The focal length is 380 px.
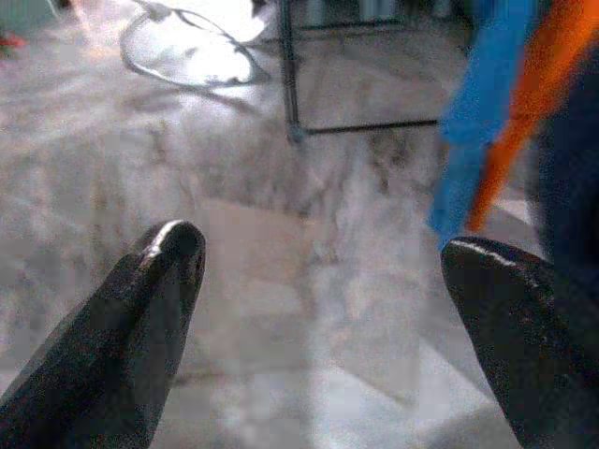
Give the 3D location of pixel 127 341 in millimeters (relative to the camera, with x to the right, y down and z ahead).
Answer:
(-28, 19, 61)

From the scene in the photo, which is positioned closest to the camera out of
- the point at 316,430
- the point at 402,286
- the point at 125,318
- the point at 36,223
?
the point at 125,318

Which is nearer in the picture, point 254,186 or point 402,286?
point 402,286

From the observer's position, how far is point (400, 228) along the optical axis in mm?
948

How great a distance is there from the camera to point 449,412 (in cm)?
68.7

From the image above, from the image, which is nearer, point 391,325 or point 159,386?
point 159,386

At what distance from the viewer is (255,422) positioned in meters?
0.689

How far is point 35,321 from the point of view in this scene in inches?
32.79

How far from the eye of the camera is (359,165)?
111.1 centimetres

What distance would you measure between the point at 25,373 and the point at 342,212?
3.096ft

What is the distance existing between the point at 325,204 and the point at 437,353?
1.500 ft

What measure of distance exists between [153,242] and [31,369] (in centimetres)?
3.0

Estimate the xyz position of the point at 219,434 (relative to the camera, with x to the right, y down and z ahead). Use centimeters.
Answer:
(-15.0, 38.5, 68.0)

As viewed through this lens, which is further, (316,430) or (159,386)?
(316,430)

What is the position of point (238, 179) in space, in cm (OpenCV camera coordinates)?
(-18.5, -12.8, 109.4)

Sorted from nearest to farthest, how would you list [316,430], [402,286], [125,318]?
[125,318] → [316,430] → [402,286]

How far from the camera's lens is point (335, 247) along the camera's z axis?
0.922 metres

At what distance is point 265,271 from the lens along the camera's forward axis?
0.888 metres

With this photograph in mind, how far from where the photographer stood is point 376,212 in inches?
38.80

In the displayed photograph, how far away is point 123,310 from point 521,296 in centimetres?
7.1

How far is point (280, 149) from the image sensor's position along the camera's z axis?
117.2 centimetres

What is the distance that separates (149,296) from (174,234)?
0.024 m

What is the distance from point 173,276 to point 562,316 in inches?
2.75
